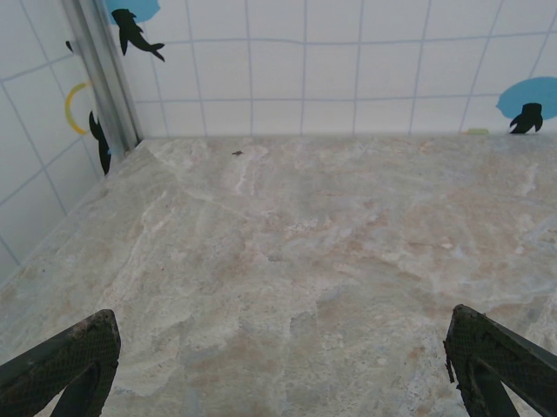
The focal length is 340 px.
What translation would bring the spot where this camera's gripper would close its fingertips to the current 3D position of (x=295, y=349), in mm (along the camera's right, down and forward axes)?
(10, 54, 116)

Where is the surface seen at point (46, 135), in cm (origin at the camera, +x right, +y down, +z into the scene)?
(-26.0, -8.5, 38.0)

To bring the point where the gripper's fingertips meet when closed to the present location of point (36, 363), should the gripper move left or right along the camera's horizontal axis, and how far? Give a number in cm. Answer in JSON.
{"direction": "left", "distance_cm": 4.8}

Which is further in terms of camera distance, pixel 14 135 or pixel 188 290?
pixel 14 135

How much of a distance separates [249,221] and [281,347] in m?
0.133

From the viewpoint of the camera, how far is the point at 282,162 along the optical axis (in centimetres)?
40.4

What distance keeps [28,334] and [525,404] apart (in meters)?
0.306

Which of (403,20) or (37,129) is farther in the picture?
(403,20)

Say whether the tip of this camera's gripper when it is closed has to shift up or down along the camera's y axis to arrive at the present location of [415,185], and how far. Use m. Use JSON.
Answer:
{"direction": "up", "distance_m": 0.058}

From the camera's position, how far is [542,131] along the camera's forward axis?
469 millimetres

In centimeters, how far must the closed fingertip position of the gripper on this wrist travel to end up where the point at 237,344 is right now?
13.5

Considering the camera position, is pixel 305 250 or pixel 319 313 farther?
pixel 305 250

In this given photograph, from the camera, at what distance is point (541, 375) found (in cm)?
6.2

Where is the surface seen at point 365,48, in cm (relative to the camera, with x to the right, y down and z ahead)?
(11.2, -20.5, 42.9)

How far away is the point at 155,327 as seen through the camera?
23.0 cm

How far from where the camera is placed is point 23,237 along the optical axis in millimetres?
353

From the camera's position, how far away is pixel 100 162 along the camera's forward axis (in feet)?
1.571

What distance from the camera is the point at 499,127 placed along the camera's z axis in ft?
1.546

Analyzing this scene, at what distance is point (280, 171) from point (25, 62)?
0.290 metres

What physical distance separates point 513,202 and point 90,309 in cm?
37.4

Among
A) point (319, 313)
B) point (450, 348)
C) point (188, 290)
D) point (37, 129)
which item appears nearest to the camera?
point (450, 348)

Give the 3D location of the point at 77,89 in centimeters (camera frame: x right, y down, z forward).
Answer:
(-25.4, -15.2, 42.7)

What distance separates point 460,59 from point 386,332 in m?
0.375

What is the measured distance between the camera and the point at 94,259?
287 mm

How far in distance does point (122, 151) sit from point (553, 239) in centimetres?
52.7

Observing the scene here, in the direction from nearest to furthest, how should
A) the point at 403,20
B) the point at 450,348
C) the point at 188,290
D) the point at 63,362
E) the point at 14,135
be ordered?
1. the point at 63,362
2. the point at 450,348
3. the point at 188,290
4. the point at 14,135
5. the point at 403,20

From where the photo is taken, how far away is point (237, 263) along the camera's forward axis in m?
0.274
